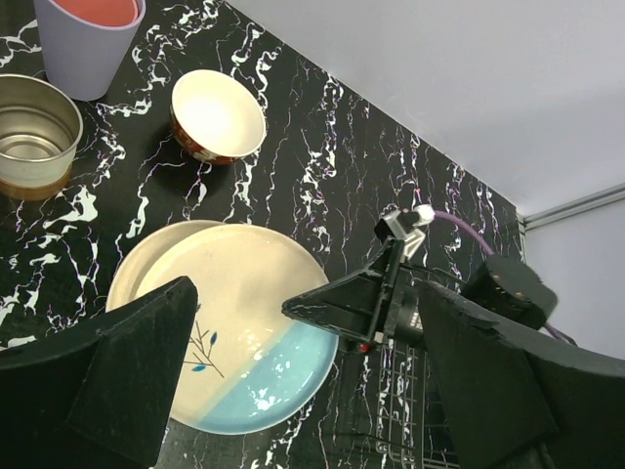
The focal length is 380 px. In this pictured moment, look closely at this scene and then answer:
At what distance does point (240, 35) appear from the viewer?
59.3 centimetres

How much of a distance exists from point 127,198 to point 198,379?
0.208 metres

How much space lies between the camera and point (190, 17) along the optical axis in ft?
1.796

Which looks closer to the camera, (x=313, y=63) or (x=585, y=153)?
(x=313, y=63)

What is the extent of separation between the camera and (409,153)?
76.1 cm

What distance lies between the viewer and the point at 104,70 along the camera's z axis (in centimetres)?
38.4

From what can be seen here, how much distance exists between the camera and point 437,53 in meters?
0.629

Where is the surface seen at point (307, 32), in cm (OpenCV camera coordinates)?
(-1.1, -34.1, 62.9)

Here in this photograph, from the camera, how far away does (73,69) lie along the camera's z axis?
37.2 cm

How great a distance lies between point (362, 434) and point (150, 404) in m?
0.452

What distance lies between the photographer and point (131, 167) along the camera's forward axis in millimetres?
428

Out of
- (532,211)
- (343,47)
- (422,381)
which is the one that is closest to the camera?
(422,381)

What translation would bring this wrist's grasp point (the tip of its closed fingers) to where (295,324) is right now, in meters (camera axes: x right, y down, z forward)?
(-0.018, 0.074, 0.262)

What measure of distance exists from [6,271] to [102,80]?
21.2cm

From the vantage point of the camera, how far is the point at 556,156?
803 millimetres

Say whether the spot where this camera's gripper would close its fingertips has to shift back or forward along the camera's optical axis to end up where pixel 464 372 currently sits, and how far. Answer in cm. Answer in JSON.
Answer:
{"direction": "back", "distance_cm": 4.2}

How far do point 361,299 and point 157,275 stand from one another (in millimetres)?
203

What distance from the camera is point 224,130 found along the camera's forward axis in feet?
1.586

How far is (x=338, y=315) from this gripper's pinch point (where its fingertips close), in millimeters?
197

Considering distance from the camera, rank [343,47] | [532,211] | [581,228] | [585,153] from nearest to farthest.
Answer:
[343,47] → [585,153] → [581,228] → [532,211]

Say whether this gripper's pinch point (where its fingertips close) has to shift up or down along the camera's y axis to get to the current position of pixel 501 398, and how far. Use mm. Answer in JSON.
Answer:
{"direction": "down", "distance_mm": 17}

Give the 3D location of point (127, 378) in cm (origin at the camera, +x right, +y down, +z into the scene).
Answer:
(-4.5, 3.4, 9.1)

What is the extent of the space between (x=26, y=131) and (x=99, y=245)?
12.4 cm

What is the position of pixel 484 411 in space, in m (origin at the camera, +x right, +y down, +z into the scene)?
(0.043, 0.044, 0.095)

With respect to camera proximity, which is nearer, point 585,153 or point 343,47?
point 343,47

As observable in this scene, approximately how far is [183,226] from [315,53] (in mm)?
417
